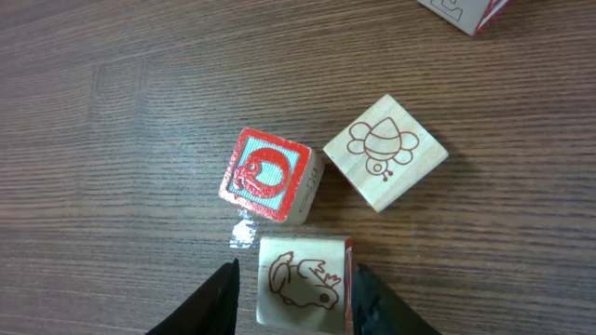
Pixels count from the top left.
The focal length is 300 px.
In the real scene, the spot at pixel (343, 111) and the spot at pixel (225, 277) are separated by 9cm, point to point.
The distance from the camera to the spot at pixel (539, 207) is 11cm.
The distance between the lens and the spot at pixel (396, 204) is 13cm.
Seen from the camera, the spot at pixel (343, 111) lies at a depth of 14cm.
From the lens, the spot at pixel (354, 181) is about 10cm away.
